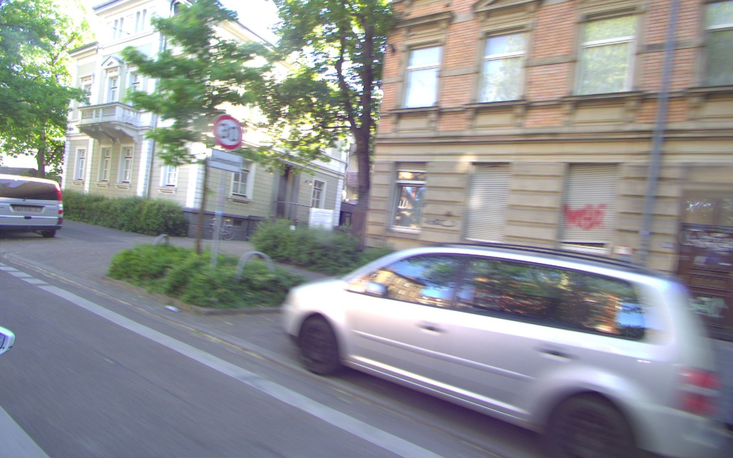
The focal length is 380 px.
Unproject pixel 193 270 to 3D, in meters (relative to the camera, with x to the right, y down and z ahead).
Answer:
(-3.08, 0.53, 6.65)

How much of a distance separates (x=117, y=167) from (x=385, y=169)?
635 inches

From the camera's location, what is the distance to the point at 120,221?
1656 cm

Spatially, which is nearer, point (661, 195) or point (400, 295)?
point (400, 295)

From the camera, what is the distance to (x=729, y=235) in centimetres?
780

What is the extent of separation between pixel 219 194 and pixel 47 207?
693cm

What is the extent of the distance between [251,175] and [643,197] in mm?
16577

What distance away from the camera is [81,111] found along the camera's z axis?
2011 cm

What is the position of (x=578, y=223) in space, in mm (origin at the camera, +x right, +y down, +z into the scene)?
(5110, -374, 9175)

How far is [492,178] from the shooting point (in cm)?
1030

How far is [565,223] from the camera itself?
9319 mm

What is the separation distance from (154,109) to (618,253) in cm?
1013

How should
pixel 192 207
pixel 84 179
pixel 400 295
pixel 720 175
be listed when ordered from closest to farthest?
pixel 400 295
pixel 720 175
pixel 192 207
pixel 84 179

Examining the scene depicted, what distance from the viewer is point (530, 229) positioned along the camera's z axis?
31.0 ft

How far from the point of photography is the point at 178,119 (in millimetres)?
8175

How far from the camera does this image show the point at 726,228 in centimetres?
783

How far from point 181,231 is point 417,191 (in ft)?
35.4

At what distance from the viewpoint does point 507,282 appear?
4015 mm

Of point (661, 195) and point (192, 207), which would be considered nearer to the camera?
point (661, 195)

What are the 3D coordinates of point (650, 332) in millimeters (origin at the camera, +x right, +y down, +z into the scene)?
(2160, 685, 2880)

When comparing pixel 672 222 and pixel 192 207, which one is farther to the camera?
pixel 192 207

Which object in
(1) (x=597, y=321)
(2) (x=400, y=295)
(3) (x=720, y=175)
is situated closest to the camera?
(1) (x=597, y=321)

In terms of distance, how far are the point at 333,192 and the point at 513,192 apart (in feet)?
55.3
